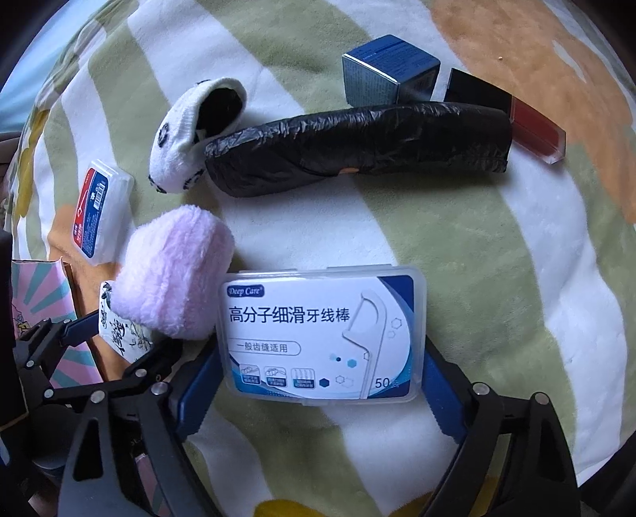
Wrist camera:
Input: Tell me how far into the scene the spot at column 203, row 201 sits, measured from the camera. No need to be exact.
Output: About 5 in.
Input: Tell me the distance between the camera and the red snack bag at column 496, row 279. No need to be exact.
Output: I don't see the red snack bag anywhere in the frame.
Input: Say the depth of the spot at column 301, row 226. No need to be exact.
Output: I'd say 5 in.
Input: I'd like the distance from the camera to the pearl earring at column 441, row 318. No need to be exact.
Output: I can't tell, because I don't see any pearl earring.
